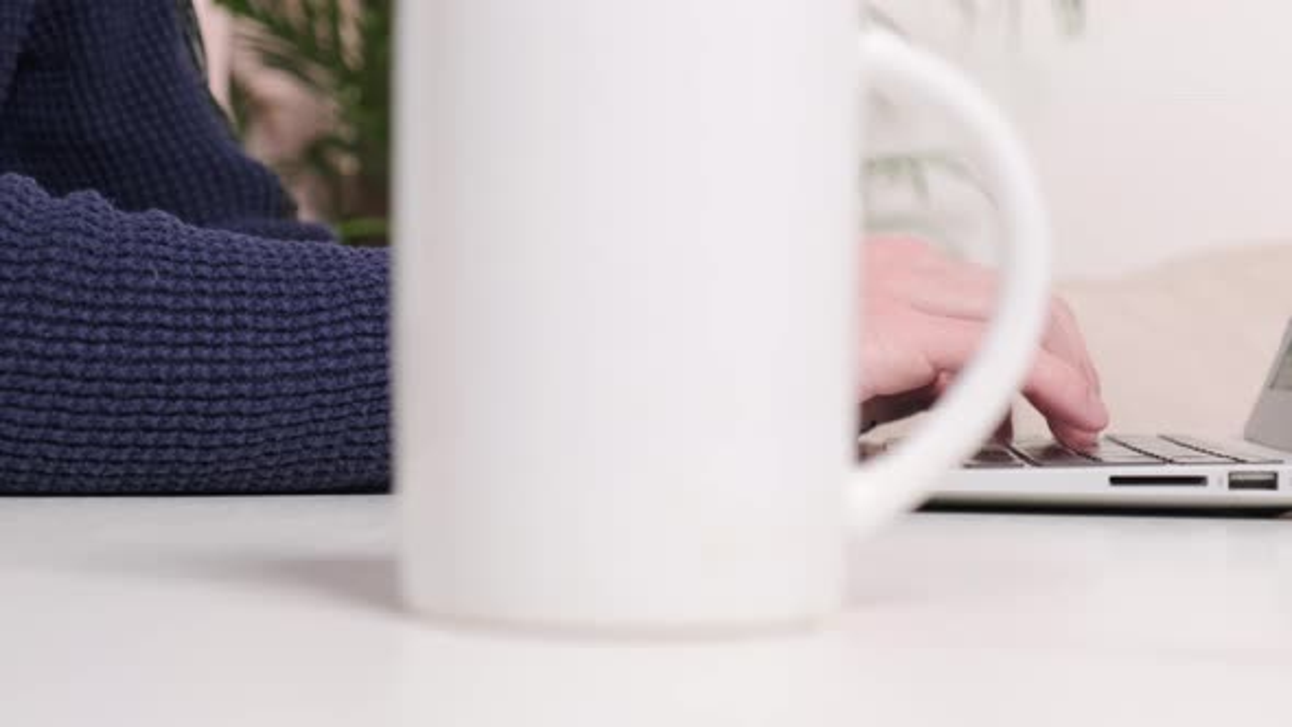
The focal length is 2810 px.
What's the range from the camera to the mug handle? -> 49.8 cm
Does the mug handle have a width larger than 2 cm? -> Yep
